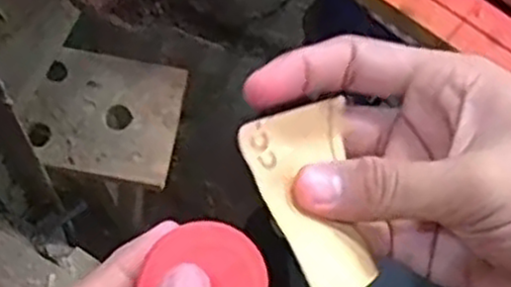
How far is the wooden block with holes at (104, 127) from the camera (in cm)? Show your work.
Opposite edges: (26, 103), (177, 133)
Actual size ~ 10.9 cm
Size in pixels = sqrt((177 - 26)**2 + (133 - 103)**2) = 154 px
Focal length ~ 750 px
Distance = focal length * actual size / size in pixels = 750 * 10.9 / 154 = 53.1 cm
